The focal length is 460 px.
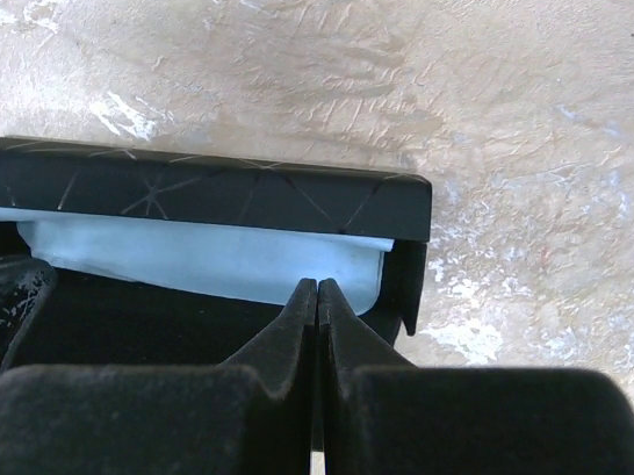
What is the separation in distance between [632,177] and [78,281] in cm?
21.5

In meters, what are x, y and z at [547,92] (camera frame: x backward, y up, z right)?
(-0.159, 0.051, 0.081)

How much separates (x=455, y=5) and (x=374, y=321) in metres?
0.117

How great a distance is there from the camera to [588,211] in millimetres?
170

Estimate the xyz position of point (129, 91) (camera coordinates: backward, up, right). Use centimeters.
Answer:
(-16.6, 5.3, -6.8)

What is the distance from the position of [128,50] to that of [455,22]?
0.378 feet

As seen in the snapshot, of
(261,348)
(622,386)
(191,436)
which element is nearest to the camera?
(191,436)

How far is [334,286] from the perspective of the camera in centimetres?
13.8

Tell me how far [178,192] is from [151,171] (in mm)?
11

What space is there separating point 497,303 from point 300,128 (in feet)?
0.341

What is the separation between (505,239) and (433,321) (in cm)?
4.3

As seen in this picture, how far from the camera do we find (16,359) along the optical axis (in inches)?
6.02

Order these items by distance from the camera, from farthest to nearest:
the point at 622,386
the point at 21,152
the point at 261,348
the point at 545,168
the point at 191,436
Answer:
the point at 622,386, the point at 545,168, the point at 21,152, the point at 261,348, the point at 191,436

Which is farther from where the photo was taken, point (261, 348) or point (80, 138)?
point (80, 138)

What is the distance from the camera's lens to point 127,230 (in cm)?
17.6

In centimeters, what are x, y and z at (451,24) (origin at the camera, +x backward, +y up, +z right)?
(-15.5, 7.3, 4.6)

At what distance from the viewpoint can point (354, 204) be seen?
0.470ft

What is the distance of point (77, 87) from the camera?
0.547 ft

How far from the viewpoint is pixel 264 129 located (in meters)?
0.168

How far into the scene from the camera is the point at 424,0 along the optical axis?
153mm

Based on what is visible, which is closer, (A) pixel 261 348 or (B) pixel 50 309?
(A) pixel 261 348

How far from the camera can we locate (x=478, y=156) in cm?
16.6
